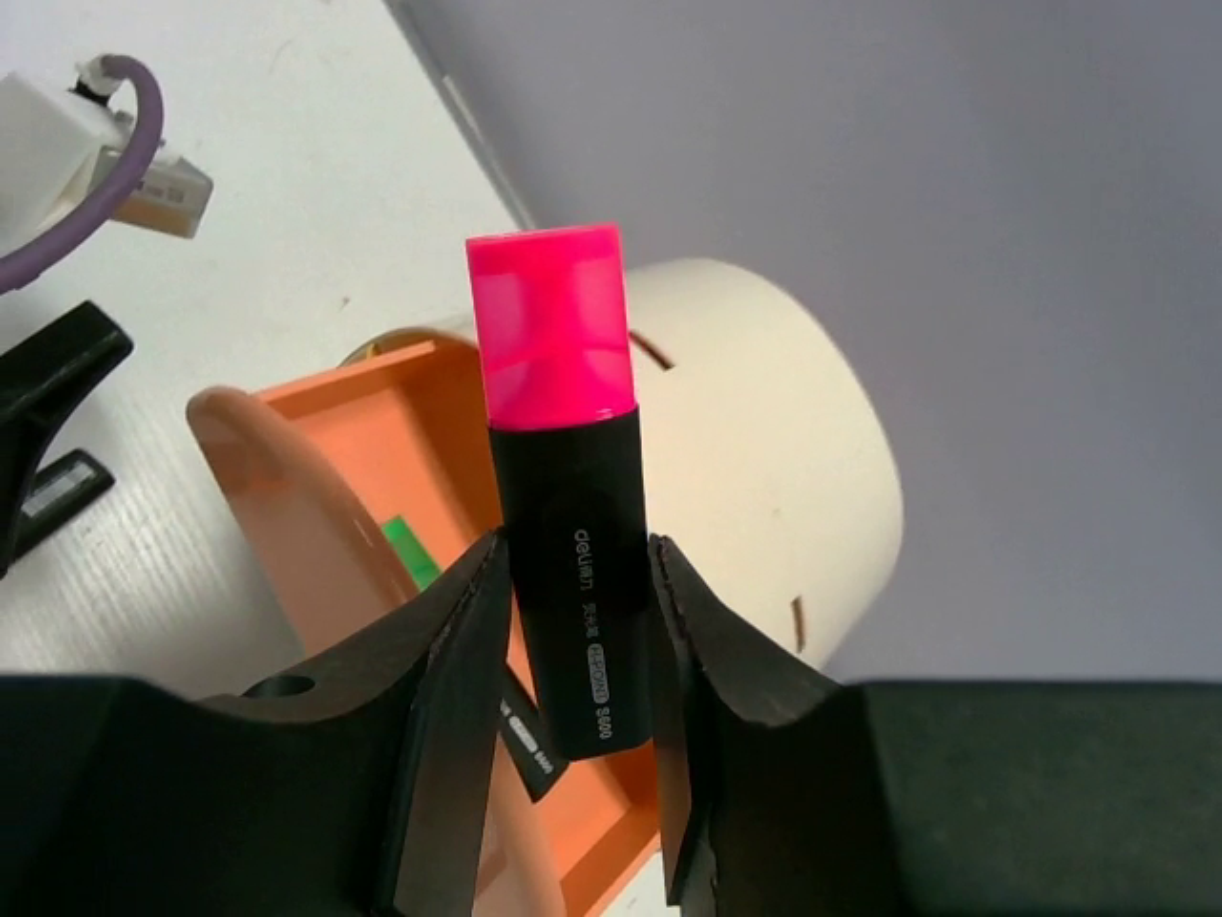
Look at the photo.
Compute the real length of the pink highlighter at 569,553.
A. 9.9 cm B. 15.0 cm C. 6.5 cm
A. 9.9 cm
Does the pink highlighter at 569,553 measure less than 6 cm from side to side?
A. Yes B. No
A. Yes
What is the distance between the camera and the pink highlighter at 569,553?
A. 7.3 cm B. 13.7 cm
B. 13.7 cm
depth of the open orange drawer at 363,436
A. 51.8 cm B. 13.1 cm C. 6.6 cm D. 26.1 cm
D. 26.1 cm
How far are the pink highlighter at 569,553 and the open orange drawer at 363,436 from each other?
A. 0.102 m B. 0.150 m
B. 0.150 m
